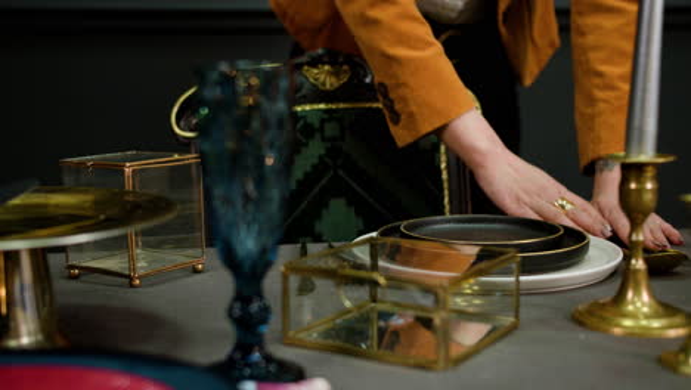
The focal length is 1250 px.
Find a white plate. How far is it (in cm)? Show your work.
Position in the image: (558, 278)
Opposite edges: (361, 254), (620, 260)
Span in pixels = √((620 - 361)² + (260 - 254)²) = 259 px
Real span ≈ 24.8 cm
Depth = focal length · real span / span in pixels = 1250 · 24.8 / 259 = 119.7 cm
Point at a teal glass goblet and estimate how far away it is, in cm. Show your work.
Position in the image: (247, 197)
Opposite edges: (241, 61), (259, 380)
Span in pixels = √((259 - 241)² + (380 - 61)²) = 320 px
Real span ≈ 23.4 cm
Depth = focal length · real span / span in pixels = 1250 · 23.4 / 320 = 91.4 cm
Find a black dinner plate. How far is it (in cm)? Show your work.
Position in the image: (533, 259)
Opposite edges: (377, 234), (585, 254)
Span in pixels = √((585 - 377)² + (254 - 234)²) = 209 px
Real span ≈ 19.8 cm
Depth = focal length · real span / span in pixels = 1250 · 19.8 / 209 = 118.4 cm
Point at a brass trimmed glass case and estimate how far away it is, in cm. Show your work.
Position in the image: (400, 300)
Opposite edges: (282, 303), (518, 297)
Span in pixels = √((518 - 282)² + (303 - 297)²) = 236 px
Real span ≈ 19.8 cm
Depth = focal length · real span / span in pixels = 1250 · 19.8 / 236 = 104.9 cm
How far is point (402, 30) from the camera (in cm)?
174.8
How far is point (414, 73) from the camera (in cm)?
175.5
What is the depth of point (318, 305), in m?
1.09
